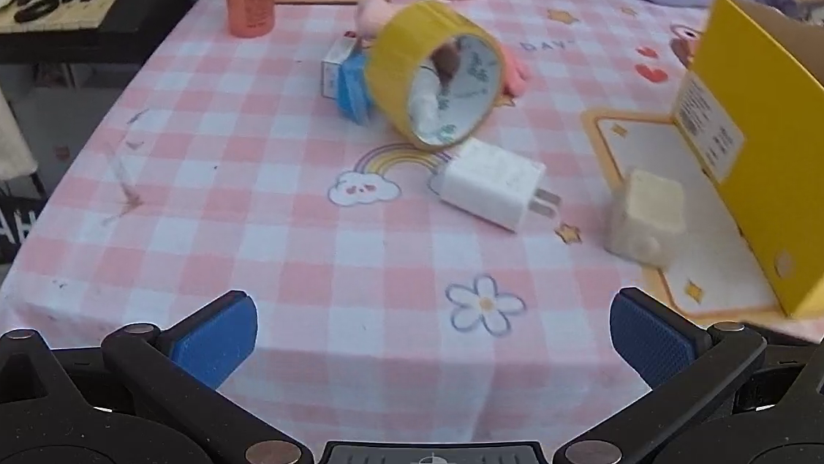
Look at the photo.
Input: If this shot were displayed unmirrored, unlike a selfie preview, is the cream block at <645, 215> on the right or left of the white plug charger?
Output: right
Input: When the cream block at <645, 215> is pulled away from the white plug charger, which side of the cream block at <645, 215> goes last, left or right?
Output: left
